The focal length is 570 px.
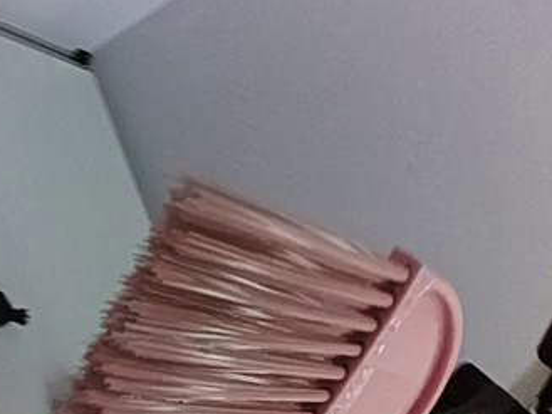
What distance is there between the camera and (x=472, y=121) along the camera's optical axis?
76.3 cm

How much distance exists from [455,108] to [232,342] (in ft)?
2.413

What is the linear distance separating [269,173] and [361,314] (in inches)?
28.31

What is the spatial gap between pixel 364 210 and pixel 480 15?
12.96 inches

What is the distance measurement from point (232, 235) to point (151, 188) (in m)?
0.810

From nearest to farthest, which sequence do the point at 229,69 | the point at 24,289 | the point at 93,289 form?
the point at 24,289
the point at 93,289
the point at 229,69

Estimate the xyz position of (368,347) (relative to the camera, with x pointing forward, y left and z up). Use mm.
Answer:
(125, -21, -31)

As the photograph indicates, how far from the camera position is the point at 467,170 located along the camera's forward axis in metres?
0.764

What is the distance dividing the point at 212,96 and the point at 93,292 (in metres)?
0.372

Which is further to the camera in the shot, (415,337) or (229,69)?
(229,69)

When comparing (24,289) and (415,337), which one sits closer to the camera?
(415,337)

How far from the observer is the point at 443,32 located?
2.548 feet

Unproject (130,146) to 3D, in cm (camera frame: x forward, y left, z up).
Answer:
(89.4, 23.4, 9.8)

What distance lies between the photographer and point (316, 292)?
4.29 inches

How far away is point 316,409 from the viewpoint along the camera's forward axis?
128 mm

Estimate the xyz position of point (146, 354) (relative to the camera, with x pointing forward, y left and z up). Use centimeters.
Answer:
(9.3, 2.2, -2.5)

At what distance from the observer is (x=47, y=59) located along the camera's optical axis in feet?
2.566

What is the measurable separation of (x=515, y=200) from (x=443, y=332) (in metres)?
0.660

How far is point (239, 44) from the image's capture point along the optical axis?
33.73 inches

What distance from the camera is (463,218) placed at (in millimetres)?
763

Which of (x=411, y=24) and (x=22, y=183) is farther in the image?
(x=411, y=24)

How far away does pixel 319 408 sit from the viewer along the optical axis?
12.7 cm

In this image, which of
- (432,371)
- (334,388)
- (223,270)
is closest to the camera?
(223,270)
